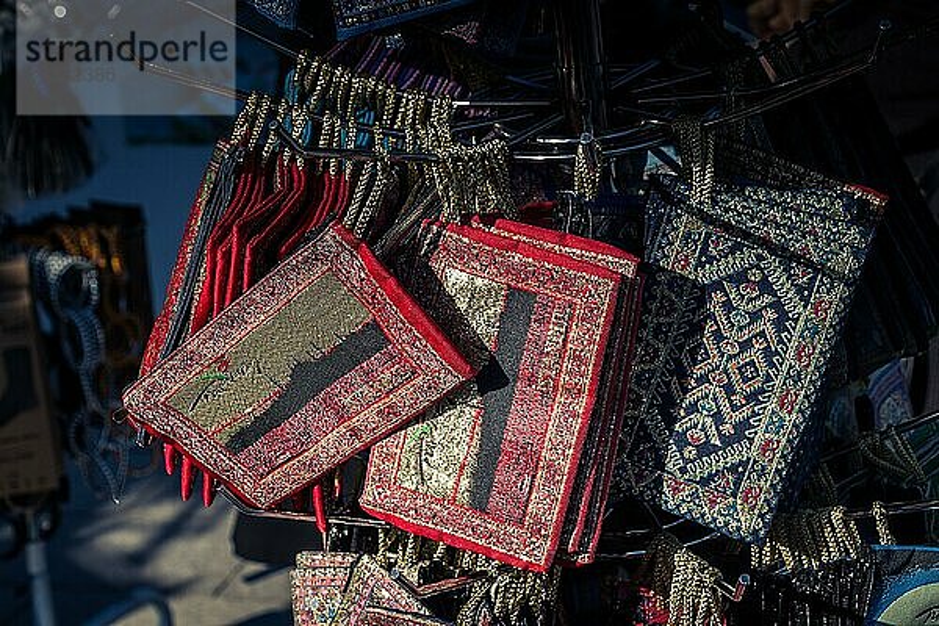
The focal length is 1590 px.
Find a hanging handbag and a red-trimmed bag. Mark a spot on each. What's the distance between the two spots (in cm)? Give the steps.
Hanging handbag: at (737, 340), depth ≈ 95.3 cm
Red-trimmed bag: at (299, 371), depth ≈ 92.0 cm
Offset across the image ≈ 26.0 cm
Depth offset = 95.3 - 92.0 = 3.3 cm
Straight-line distance = sqrt(offset across the image^2 + depth offset^2) = sqrt(26.0^2 + 3.3^2) = 26.2 cm
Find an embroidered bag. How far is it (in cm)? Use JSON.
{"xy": [507, 406], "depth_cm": 92.4}
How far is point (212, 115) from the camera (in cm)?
111.4
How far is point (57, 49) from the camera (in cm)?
103.1
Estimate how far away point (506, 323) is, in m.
0.92
